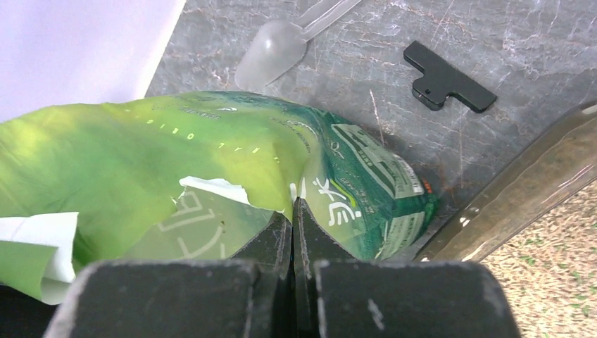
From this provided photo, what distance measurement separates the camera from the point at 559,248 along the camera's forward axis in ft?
0.87

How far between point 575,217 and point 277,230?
0.29m

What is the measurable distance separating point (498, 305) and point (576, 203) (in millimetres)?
316

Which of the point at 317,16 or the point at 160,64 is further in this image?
the point at 160,64

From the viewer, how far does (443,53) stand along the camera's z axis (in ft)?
1.02

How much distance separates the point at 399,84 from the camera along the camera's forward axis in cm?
33.2

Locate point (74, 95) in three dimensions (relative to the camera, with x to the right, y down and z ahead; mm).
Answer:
(-395, -132, 532)

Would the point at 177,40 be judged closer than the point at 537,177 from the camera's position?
No

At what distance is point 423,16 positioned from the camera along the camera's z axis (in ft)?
1.04

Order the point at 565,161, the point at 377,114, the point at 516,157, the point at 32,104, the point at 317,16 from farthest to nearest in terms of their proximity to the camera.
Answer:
the point at 32,104 → the point at 317,16 → the point at 377,114 → the point at 516,157 → the point at 565,161

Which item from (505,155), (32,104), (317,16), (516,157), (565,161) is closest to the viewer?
(565,161)

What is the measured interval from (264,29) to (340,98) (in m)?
0.13

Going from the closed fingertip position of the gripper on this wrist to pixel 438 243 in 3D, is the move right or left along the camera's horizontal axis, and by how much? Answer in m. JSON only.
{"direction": "right", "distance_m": 0.122}

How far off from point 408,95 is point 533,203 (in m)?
0.17

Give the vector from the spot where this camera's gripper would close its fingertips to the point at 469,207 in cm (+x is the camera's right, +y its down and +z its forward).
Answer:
(14.2, 1.3, 9.6)

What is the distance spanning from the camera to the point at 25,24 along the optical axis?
1.386ft

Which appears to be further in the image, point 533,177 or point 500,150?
point 500,150

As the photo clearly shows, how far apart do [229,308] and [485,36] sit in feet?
1.16

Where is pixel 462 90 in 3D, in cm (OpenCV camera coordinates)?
(16.1, -7.7, 29.4)

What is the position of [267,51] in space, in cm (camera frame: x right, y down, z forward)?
(-3.6, -14.6, 37.3)

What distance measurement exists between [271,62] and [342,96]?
10.5 centimetres

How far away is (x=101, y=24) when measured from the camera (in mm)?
484

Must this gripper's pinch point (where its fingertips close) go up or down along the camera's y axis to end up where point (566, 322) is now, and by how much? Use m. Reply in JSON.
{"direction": "down", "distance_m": 0.116}

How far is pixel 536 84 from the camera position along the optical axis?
275 millimetres

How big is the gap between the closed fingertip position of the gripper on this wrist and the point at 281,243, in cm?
5.9

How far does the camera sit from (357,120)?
35.6 cm

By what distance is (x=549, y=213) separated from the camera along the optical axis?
0.880ft
